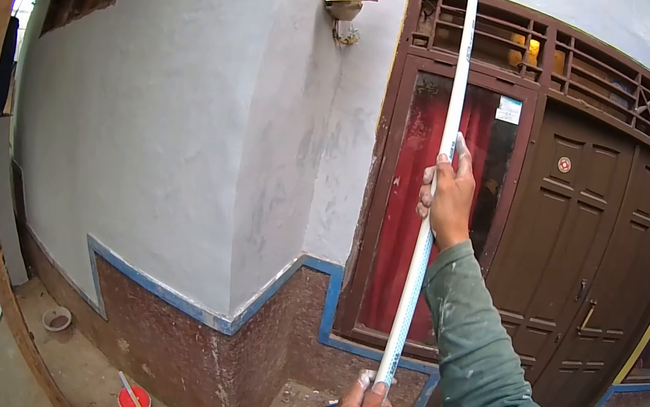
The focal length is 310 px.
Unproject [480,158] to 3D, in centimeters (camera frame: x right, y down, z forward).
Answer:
(67.7, -20.2, 120.4)

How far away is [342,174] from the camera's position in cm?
131.9

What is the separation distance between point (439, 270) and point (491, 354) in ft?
0.437

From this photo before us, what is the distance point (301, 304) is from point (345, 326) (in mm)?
250

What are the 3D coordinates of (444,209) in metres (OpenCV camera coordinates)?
(0.150, 0.008, 0.363)

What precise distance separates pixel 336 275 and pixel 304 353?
1.792 ft

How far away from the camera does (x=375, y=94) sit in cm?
122.1

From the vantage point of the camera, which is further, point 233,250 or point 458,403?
point 233,250

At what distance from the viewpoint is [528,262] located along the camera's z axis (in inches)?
45.15

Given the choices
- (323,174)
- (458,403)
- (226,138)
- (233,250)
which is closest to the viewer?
(458,403)

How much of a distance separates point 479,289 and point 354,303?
1.143m

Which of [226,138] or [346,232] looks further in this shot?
[346,232]

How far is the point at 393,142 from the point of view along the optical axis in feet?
4.010

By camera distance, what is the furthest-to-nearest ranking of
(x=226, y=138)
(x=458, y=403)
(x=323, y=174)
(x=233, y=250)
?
(x=323, y=174)
(x=233, y=250)
(x=226, y=138)
(x=458, y=403)

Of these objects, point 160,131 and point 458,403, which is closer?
point 458,403

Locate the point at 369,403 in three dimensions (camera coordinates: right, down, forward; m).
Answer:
(0.046, 0.248, 0.317)

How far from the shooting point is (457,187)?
368 mm

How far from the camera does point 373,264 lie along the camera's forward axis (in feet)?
4.450

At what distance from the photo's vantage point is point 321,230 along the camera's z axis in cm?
139.6

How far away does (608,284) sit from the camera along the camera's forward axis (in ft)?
3.285

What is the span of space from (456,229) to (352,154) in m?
0.956

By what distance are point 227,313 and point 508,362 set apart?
806mm

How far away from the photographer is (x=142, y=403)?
3.264ft
